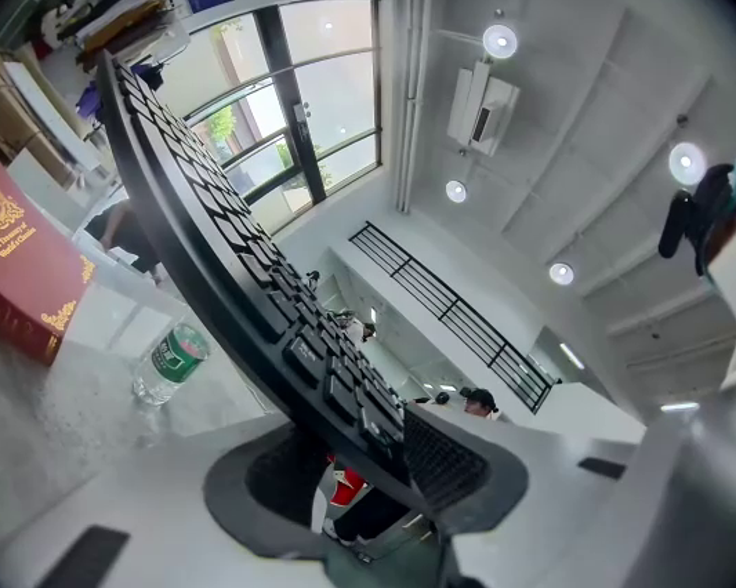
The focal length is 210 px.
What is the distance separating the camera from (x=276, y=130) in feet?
7.97

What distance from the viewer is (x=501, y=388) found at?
3421mm

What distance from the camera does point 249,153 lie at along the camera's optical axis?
2.38m

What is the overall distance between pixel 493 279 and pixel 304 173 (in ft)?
14.51

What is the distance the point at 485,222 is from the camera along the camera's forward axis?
179.23 inches

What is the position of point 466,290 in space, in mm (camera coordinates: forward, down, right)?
(4283, -79, 2106)

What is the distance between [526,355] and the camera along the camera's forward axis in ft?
12.22

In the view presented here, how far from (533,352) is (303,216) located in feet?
18.51

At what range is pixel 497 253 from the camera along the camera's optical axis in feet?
14.82

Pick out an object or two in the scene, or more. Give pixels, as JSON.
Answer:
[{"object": "water bottle", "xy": [169, 362]}, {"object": "keyboard", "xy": [238, 264]}]

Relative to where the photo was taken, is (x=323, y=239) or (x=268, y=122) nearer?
(x=268, y=122)

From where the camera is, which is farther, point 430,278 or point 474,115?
point 430,278

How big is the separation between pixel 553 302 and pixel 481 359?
7.951ft

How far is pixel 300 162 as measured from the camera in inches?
119.51

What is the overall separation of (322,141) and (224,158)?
162.6 centimetres

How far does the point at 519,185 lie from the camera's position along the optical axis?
3.38 metres

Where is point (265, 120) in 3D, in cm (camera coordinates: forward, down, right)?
(220.7, -236.4, -137.1)

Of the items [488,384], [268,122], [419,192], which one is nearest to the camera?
[268,122]
